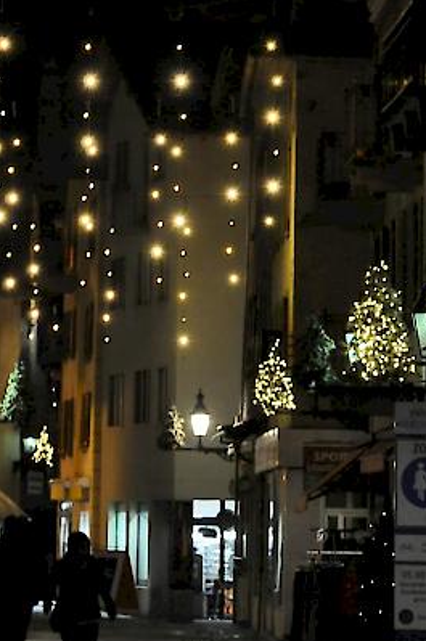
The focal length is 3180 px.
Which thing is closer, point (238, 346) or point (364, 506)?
point (364, 506)

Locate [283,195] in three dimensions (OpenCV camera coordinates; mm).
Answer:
(1470, -2603, 65967)

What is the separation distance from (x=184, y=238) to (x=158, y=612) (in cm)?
948

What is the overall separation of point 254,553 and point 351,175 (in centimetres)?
1639

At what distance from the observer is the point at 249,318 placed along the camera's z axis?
75474 millimetres

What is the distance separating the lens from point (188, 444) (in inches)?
3095

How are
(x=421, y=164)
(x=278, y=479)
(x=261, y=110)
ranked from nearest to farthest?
(x=421, y=164) → (x=278, y=479) → (x=261, y=110)

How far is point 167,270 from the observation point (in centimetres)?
7890

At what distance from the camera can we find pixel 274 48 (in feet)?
220

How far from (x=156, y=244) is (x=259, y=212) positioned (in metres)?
5.57

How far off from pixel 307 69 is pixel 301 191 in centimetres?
297

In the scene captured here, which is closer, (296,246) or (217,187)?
(296,246)

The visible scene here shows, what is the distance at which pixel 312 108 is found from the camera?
6426 centimetres

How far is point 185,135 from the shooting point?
78.9 meters

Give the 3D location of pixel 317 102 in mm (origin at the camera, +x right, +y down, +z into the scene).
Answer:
(2123, -4435, 64382)

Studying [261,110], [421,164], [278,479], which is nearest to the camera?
[421,164]

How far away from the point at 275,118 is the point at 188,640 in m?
14.9

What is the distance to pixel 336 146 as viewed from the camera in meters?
63.6

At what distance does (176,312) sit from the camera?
78016 millimetres

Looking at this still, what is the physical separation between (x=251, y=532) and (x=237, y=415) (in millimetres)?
7996

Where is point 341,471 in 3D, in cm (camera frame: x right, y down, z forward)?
(199, 234, 4947)

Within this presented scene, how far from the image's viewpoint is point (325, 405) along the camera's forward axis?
2273 inches

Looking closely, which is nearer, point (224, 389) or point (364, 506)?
point (364, 506)
